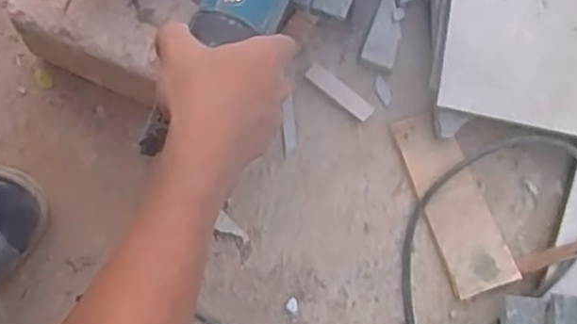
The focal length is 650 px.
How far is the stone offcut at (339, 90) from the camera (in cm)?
60.9
